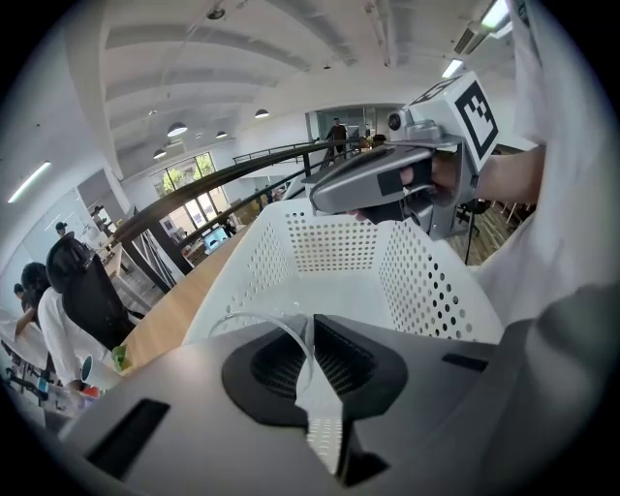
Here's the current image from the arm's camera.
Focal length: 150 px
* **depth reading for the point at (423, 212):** 0.125 m
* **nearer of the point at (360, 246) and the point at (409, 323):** the point at (409, 323)
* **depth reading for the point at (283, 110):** 4.228 m
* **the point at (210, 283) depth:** 0.424 m
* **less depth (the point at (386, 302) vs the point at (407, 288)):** the point at (407, 288)
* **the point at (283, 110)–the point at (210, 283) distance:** 6.383 m
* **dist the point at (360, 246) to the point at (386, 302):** 0.141 m
